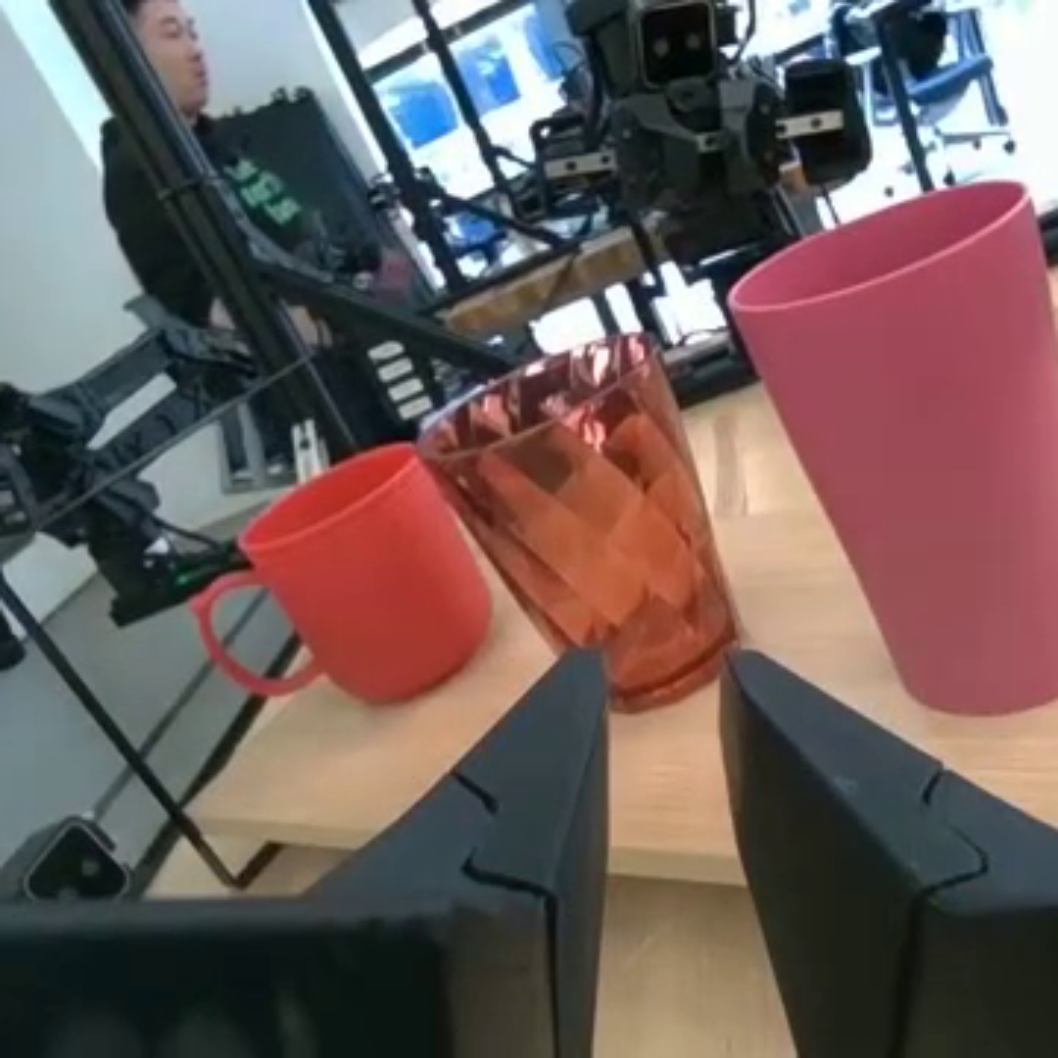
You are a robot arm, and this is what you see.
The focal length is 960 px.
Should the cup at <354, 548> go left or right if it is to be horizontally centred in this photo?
right

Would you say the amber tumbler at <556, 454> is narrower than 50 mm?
no

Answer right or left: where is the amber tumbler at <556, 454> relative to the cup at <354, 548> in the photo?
right

